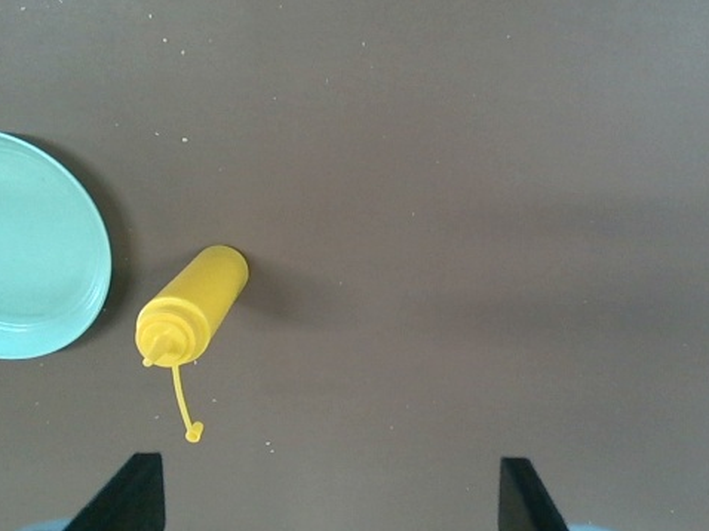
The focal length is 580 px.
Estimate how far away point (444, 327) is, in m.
0.518
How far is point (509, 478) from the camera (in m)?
0.138
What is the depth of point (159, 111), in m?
0.462
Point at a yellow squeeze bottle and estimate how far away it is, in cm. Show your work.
Position in the image: (178, 324)
Edges: (137, 323), (208, 344)
Span in pixels = √((208 − 137)² + (344 − 323)²) = 74 px
Real span ≈ 4.6 cm
Distance = focal length × real span ÷ span in pixels = 580 × 4.6 ÷ 74 = 36.1 cm
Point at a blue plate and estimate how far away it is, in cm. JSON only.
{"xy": [3, 249], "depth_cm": 49.1}
